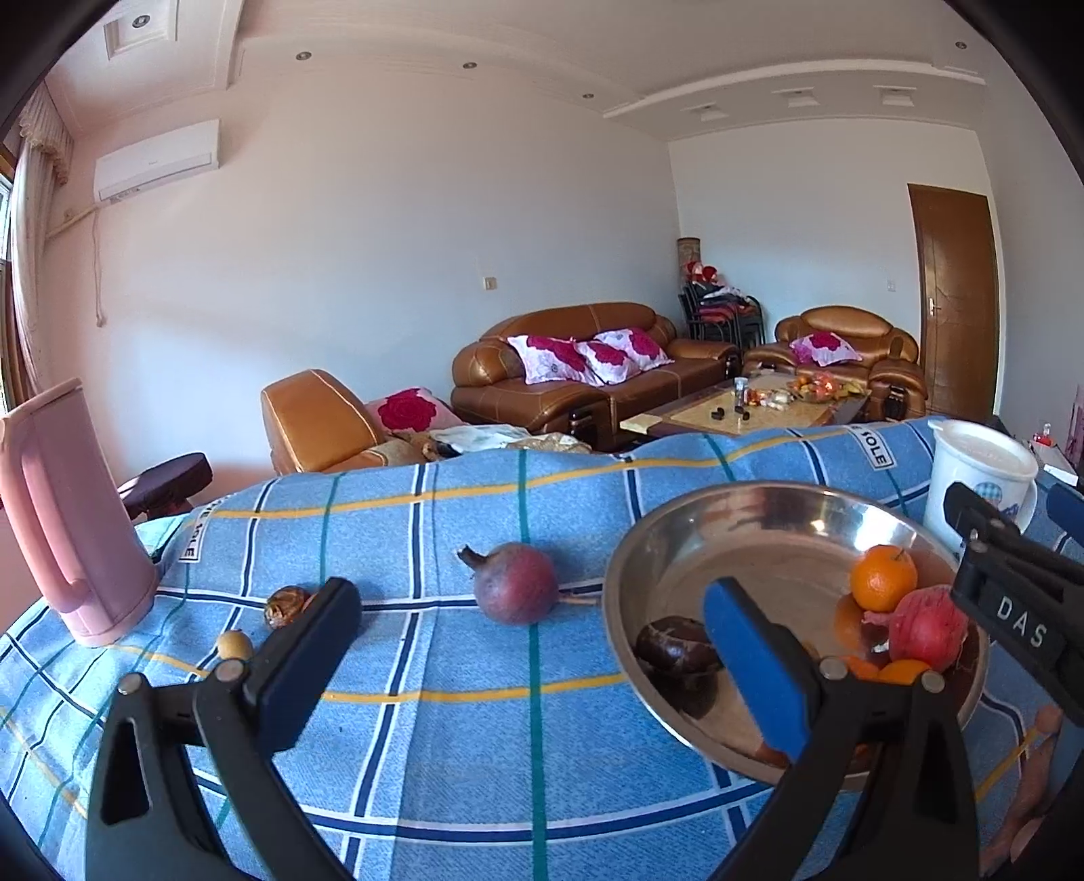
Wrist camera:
How far should the jaws open to grab the purple fruit @ (516,592), in centimeters? Roughly is fine. Answer: That'd be about 5 cm.
Which of the purple fruit @ (516,592) or the checked cloth is the shorter distance from the camera? Answer: The checked cloth is nearer the lens.
Tell me the distance between the camera and the dark wrinkled fruit @ (675,646). Answer in centimeters. Roughly is fine. Answer: About 16 cm from the camera.
The small tan ball is how far from the camera, in centimeters? Roughly is fine. Answer: 20 cm from the camera.
